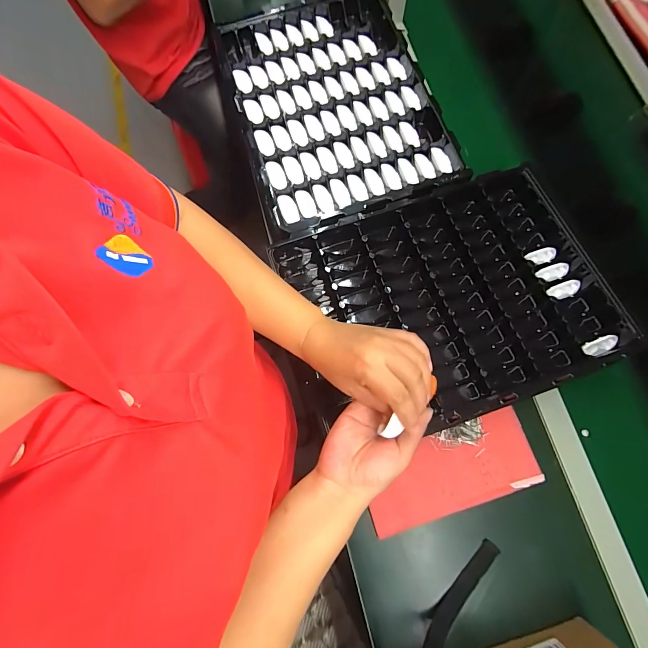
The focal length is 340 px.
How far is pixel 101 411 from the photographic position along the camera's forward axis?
6.51 inches

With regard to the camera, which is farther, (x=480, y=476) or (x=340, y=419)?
(x=480, y=476)

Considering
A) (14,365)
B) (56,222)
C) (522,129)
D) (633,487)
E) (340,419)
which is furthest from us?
(522,129)

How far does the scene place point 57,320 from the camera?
0.151 m

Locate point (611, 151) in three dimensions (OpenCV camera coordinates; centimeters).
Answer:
(59.9, -35.7, 71.7)

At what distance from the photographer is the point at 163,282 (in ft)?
0.701

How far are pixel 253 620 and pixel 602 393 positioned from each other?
583 mm

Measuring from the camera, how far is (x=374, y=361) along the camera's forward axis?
12.27 inches

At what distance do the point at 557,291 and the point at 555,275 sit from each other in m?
0.032

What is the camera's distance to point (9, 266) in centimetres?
14.1

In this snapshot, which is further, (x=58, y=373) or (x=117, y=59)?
(x=117, y=59)

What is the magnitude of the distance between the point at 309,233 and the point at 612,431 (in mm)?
571

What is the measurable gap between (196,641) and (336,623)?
3.618 ft

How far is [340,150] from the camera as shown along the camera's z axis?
623 mm

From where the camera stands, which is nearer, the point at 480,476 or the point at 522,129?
the point at 480,476

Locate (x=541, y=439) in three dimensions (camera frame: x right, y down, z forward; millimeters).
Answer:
(341, 181, 533)

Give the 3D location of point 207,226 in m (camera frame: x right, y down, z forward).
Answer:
(-0.120, -0.100, 0.358)

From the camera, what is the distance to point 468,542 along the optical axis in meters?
0.497

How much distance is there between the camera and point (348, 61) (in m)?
0.667

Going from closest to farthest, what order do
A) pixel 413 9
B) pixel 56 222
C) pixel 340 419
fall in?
pixel 56 222, pixel 340 419, pixel 413 9

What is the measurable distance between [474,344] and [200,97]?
995 mm

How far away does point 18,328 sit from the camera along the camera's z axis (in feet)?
0.482

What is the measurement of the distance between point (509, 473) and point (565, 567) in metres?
0.137
